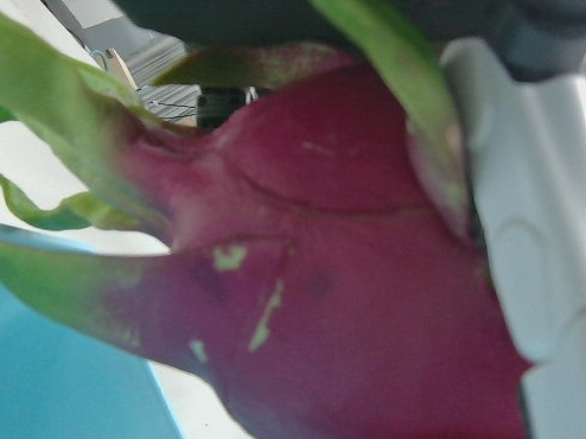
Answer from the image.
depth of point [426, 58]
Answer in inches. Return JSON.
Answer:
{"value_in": 3.2}
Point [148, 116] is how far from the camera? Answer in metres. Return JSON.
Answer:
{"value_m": 0.120}
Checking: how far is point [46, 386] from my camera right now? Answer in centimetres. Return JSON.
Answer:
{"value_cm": 25.3}
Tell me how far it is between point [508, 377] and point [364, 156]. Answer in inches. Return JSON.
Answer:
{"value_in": 1.7}
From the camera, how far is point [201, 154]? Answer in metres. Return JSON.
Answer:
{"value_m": 0.106}
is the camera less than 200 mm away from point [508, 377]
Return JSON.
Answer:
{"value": true}
